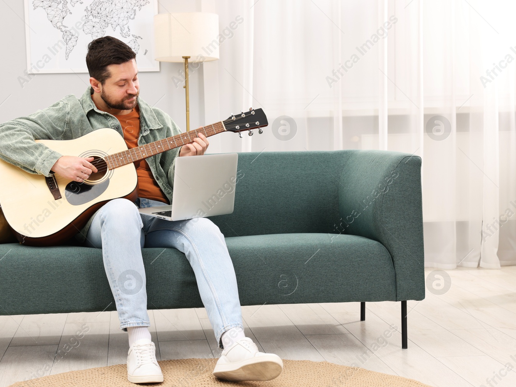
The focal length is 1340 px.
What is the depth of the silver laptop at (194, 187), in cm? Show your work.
Edge pixels: (139, 209), (234, 201)
Real size ≈ 33.4 cm
Apparent size = √((234 − 139)² + (209 − 201)²) = 95 px
Depth = focal length × real size / apparent size = 1340 × 33.4 / 95 = 471.1 cm
